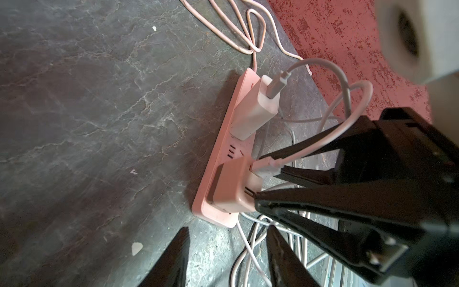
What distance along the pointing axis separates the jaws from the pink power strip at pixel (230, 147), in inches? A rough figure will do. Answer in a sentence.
To be level with the pink power strip at pixel (230, 147), the gripper must still advance 4 inches.

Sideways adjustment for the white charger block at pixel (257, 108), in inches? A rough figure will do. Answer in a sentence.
Taken left-right from the claw, the white charger block at pixel (257, 108) is located 1 inch right.

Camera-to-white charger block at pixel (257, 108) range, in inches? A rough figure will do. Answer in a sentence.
The distance from the camera to the white charger block at pixel (257, 108) comes out to 6 inches.

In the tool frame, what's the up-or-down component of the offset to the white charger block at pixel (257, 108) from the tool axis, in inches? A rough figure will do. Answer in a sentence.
In the gripper's frame, the white charger block at pixel (257, 108)'s up/down displacement from the approach line is 2 inches up.

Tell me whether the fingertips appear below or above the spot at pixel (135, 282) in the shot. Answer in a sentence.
The fingertips appear above the spot at pixel (135, 282) in the shot.

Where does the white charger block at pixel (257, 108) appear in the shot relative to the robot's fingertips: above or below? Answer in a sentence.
In the shot, the white charger block at pixel (257, 108) is above the robot's fingertips.

